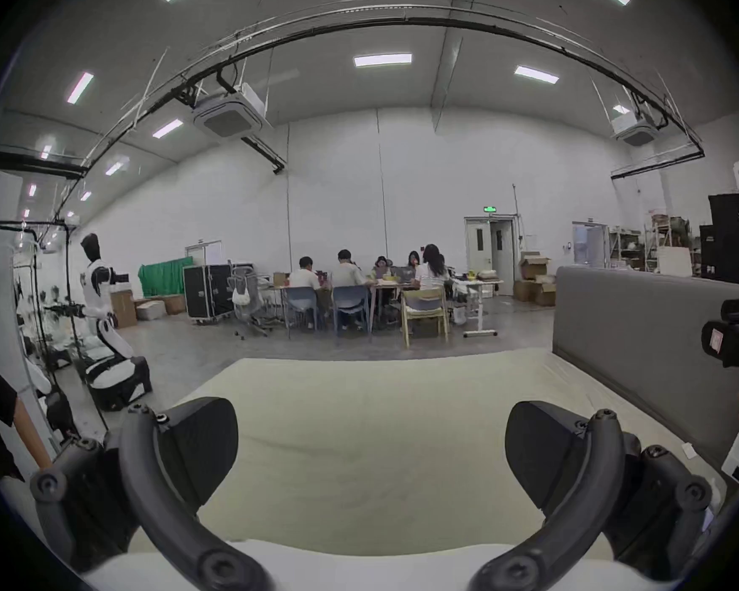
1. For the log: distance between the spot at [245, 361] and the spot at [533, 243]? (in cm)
Roughly 706cm.
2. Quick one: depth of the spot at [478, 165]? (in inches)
Roughly 213in.
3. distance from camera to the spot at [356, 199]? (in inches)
Roughly 230in.
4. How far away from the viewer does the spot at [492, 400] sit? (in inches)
Roughly 33in.
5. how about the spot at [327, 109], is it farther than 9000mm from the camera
No.
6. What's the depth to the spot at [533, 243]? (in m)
Roughly 5.59m.
